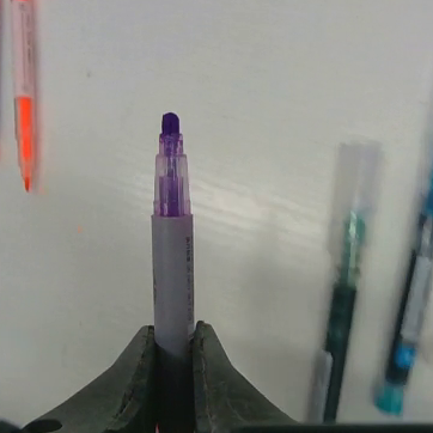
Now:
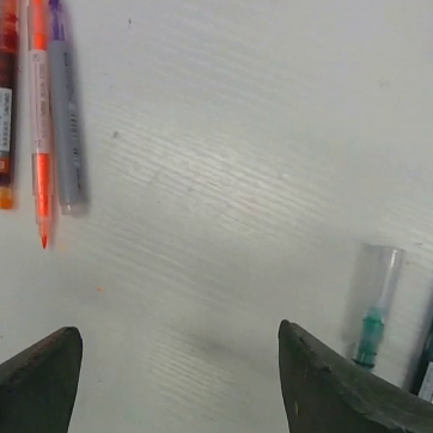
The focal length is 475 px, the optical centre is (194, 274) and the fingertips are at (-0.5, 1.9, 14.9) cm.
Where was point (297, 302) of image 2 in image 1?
[280, 211]
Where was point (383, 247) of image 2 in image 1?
[361, 146]
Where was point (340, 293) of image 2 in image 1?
[320, 199]
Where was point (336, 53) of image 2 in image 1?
out of view
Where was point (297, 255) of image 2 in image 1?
[274, 165]
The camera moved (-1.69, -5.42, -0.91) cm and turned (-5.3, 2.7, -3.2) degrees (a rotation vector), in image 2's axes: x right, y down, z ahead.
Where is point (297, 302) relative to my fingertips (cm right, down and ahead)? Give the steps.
In image 1: (280, 211)
Lens distortion: small
With the camera's turn undone = (280, 211) rotated by (5.3, -2.7, 3.2) degrees = (263, 171)
Parallax in y = 171 − 302 = -131 px
Pixels from centre = 171 − 274 = -103 px
Depth = (focal length × move down − pixels from centre × move ahead) ÷ parallax = (475 × (-5.42) − (-103) × (-0.91)) ÷ (-131) = (-2574.5 − 93.73) ÷ (-131) = -2668.23 ÷ (-131) = 20.4 cm
Right of the camera = (x − centre x) × depth ÷ focal length = (297 − 194) × 20.4 ÷ 475 = 4.4 cm
Down from the camera = (y − centre y) × depth ÷ focal length = (302 − 274) × 20.4 ÷ 475 = 1.2 cm
Offset = (right, down, depth) − fingertips = (4.4, 1.2, 20.4) − (-0.5, 1.9, 14.9) = (4.9, -0.7, 5.5) cm
Would the fingertips close on that exact spot? no
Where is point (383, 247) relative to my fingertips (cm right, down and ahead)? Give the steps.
In image 1: (361, 146)
Lens distortion: small
With the camera's turn undone = (361, 146) rotated by (5.3, -2.7, 3.2) degrees = (349, 109)
Parallax in y = 109 − 247 = -138 px
Pixels from centre = 109 − 274 = -165 px
Depth = (focal length × move down − pixels from centre × move ahead) ÷ parallax = (475 × (-5.42) − (-165) × (-0.91)) ÷ (-138) = (-2574.5 − 150.15) ÷ (-138) = -2724.65 ÷ (-138) = 19.7 cm
Right of the camera = (x − centre x) × depth ÷ focal length = (383 − 194) × 19.7 ÷ 475 = 7.8 cm
Down from the camera = (y − centre y) × depth ÷ focal length = (247 − 274) × 19.7 ÷ 475 = -1.1 cm
Offset = (right, down, depth) − fingertips = (7.8, -1.1, 19.7) − (-0.5, 1.9, 14.9) = (8.3, -3.0, 4.8) cm
Would the fingertips close on that exact spot? no
